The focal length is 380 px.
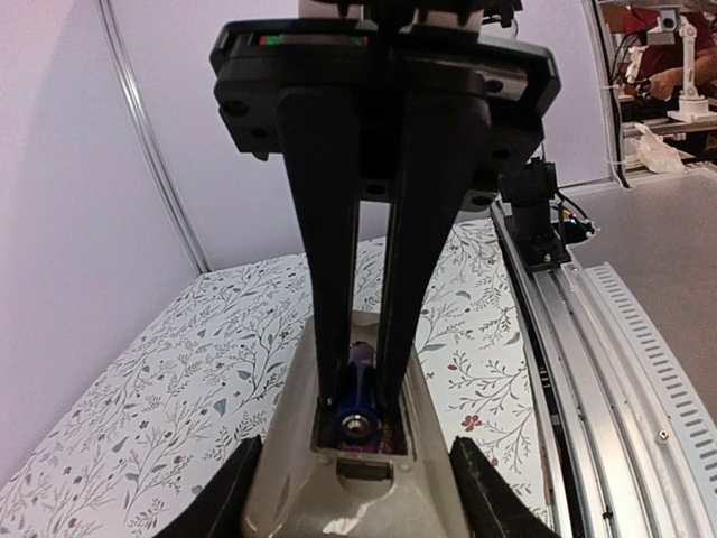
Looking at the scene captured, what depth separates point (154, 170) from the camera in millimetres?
850

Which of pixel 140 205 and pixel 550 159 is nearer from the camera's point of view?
pixel 550 159

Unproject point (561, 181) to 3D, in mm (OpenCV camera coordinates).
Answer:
(433, -174, 710)

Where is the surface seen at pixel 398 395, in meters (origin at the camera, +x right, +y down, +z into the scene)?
(0.011, 0.034, 0.095)

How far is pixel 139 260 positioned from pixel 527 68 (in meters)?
0.866

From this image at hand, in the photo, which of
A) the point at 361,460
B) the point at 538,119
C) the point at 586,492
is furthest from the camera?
the point at 586,492

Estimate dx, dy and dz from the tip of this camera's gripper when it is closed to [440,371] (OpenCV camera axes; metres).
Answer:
(0.090, 0.061, 0.291)

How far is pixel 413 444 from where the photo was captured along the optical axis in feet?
0.276

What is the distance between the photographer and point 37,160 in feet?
1.745

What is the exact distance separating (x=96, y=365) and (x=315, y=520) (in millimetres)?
746

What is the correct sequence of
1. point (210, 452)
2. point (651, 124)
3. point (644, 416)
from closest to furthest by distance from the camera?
point (644, 416) < point (210, 452) < point (651, 124)

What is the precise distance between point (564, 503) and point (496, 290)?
0.305 metres

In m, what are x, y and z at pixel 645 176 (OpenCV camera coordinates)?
(0.622, -0.187, 0.641)

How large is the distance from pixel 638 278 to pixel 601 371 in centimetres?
17.6

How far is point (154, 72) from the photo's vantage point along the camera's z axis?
75.8 cm

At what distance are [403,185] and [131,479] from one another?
1.504ft

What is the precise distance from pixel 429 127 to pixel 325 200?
0.096 ft

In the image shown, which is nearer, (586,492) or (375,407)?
(375,407)

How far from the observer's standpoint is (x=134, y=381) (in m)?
0.537

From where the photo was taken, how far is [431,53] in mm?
89

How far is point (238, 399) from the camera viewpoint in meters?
0.437

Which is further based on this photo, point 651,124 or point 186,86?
point 651,124

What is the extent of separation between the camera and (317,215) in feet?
0.282

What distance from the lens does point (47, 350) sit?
50.7 centimetres

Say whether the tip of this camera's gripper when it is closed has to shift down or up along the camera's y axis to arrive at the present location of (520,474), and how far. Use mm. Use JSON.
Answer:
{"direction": "down", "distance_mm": 111}

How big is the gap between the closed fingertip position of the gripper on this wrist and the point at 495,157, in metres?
0.101

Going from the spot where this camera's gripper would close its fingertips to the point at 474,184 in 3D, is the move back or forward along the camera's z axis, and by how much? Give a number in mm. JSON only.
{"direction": "forward", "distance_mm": 32}
